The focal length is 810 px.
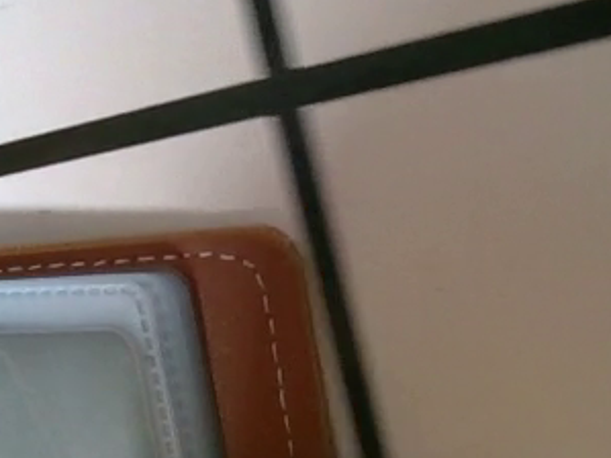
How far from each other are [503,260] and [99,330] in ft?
0.151

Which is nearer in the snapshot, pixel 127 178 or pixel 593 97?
pixel 593 97

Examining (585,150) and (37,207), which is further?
(37,207)

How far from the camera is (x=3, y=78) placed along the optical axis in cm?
9.8

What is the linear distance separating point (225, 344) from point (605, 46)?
50mm

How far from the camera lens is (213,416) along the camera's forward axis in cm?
9.5

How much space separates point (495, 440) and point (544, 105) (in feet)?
0.118

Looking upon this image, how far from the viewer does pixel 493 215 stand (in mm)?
80

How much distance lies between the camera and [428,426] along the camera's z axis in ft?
0.292

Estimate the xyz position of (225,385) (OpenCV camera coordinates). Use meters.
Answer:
(-0.009, 0.018, 0.093)

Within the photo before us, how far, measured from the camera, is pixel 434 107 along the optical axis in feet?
0.260

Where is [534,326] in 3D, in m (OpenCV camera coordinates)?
(0.023, 0.010, 0.082)

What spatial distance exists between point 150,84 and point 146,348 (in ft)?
0.098

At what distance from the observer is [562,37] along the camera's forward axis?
0.073 m

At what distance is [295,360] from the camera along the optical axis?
0.294ft

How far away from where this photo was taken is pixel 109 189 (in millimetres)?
97

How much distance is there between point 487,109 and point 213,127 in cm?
3.0

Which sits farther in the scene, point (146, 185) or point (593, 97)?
point (146, 185)

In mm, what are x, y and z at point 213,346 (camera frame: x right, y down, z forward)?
(-11, 13, 92)

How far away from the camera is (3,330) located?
98 mm

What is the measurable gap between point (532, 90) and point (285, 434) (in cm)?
4.6
